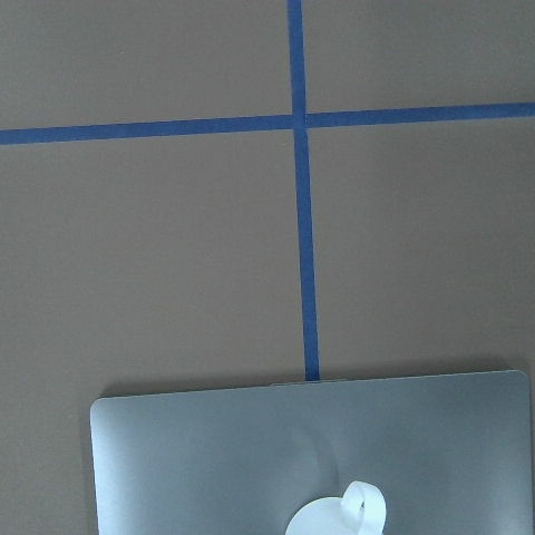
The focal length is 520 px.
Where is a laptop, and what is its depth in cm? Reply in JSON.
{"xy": [223, 447], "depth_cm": 36.2}
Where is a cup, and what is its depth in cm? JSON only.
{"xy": [339, 519], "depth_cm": 35.2}
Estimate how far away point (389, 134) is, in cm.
36.3
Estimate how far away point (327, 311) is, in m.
0.37
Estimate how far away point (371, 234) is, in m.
0.37
